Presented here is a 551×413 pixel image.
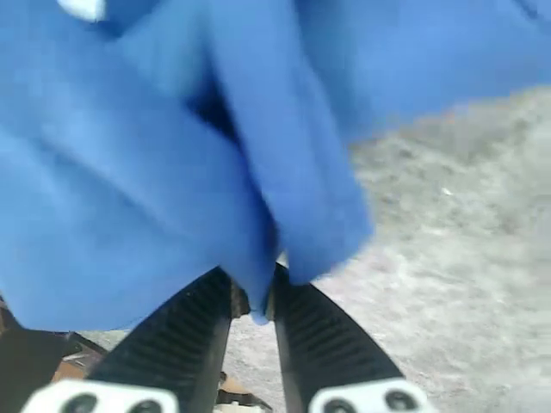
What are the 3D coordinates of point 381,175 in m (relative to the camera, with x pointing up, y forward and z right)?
(0.010, 0.121, 0.030)

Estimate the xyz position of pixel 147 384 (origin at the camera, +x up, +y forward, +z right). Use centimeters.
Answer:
(-3.6, 7.9, -2.8)

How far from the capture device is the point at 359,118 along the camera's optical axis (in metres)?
0.103

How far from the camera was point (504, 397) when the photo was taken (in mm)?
225

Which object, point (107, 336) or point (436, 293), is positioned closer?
point (436, 293)

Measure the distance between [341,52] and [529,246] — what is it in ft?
0.325

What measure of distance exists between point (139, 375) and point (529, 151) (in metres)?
0.114

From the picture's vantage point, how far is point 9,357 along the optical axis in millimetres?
201

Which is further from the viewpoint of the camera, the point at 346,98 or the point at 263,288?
the point at 263,288

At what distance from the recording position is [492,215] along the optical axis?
0.418 ft

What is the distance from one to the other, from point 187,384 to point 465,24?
0.324 ft

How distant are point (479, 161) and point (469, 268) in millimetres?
53

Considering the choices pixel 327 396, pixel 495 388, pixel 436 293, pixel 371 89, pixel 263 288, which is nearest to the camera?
pixel 327 396

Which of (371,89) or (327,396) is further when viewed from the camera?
(371,89)

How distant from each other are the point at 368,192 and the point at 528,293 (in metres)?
0.086

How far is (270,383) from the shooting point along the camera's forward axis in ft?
0.809

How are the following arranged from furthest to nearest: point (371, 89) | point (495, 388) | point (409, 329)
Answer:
point (495, 388) → point (409, 329) → point (371, 89)

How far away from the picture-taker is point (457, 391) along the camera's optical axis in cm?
22.5

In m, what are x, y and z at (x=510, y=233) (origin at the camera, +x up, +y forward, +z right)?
(-0.009, 0.133, 0.077)

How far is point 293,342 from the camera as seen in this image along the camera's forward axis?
0.314 feet

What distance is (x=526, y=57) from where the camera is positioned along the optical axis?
0.091 metres

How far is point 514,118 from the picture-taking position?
4.03 inches

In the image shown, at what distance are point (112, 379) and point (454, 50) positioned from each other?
104 mm
